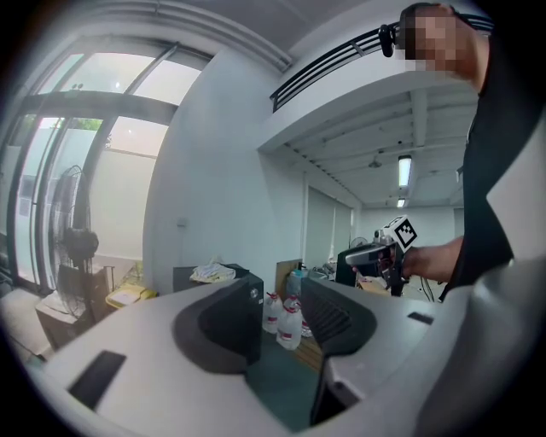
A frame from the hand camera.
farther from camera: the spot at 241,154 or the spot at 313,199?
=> The spot at 313,199.
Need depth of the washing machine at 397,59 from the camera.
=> I don't see a washing machine.
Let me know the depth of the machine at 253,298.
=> About 0.80 metres.
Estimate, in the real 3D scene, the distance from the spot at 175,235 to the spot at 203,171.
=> About 0.73 metres.
